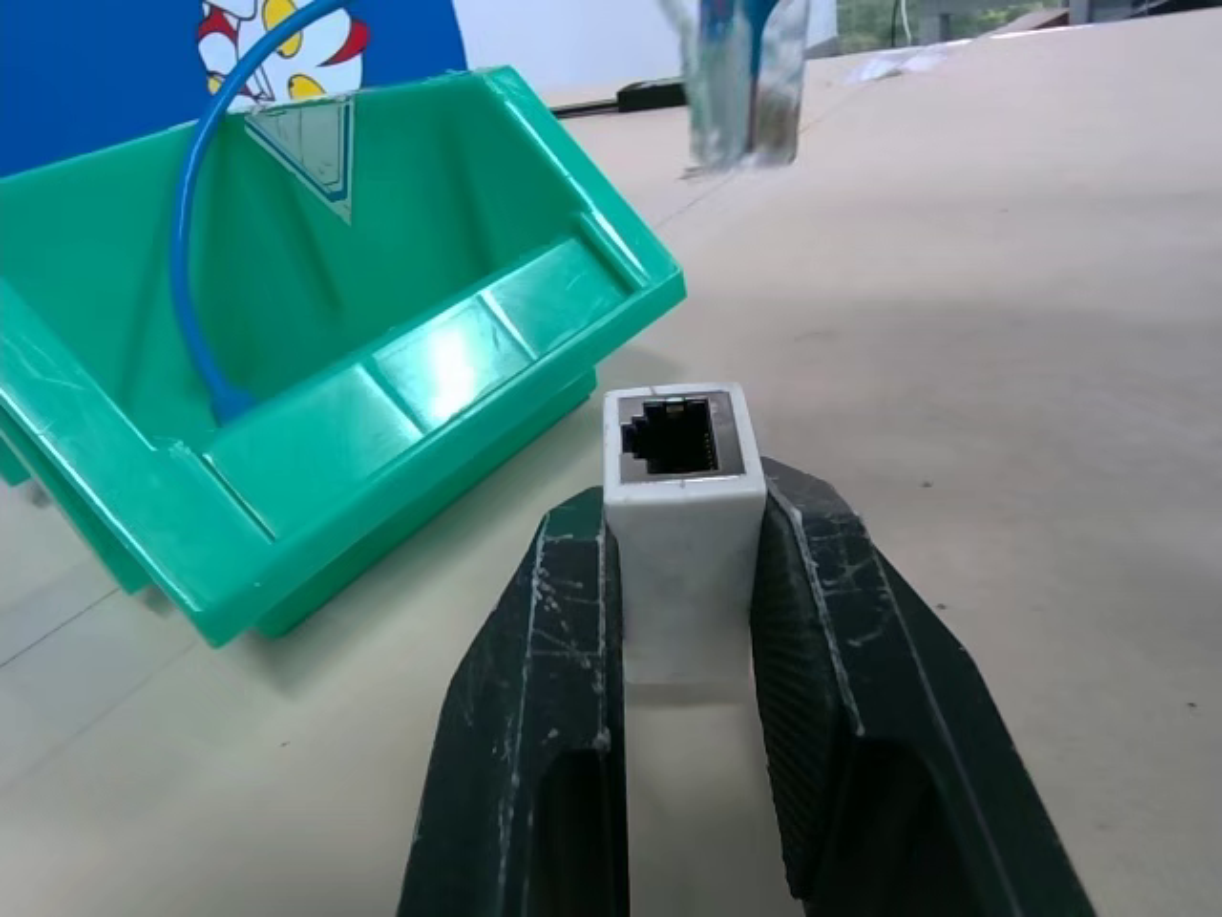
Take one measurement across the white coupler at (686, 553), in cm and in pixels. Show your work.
True size ≈ 4.3 cm
Edges: (680, 384), (692, 703)
Size in the image = √((692 − 680)² + (703 − 384)²) = 319 px
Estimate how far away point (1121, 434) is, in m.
0.14
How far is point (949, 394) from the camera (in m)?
0.16
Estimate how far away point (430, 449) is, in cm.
13.8
